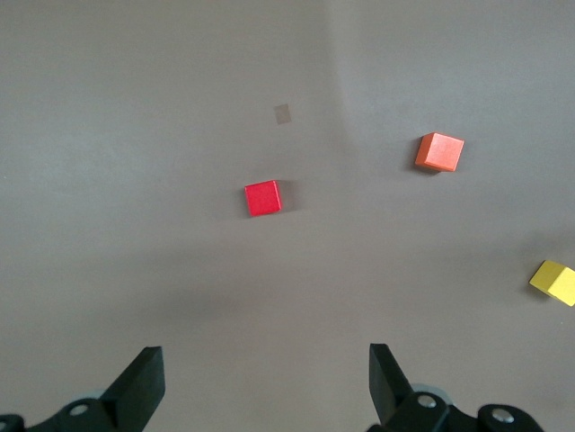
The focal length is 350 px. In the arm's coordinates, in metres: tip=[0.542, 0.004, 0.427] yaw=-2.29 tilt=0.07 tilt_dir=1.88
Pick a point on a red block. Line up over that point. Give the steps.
Red block: at (262, 195)
Spot straight below the gripper: (293, 219)
Offset right in the picture ~ -0.045 m
Offset up in the picture ~ 0.046 m
Picture right, in the arm's axes = (cos(yaw), sin(yaw)) = (cos(-2.29), sin(-2.29)) = (-0.659, -0.752)
Picture up, in the arm's axes = (-sin(yaw), cos(yaw)) = (0.752, -0.659)
Move = offset right * picture right + offset up * picture up = -0.045 * (-0.659, -0.752) + 0.046 * (0.752, -0.659) = (0.064, 0.004) m
New position = tip + move = (0.542, 0.004) + (0.064, 0.004) = (0.606, 0.008) m
Distance to move = sqrt(0.064**2 + 0.004**2) = 0.064 m
Already lined up (within 0.02 m)? 0.064 >= 0.02, so no
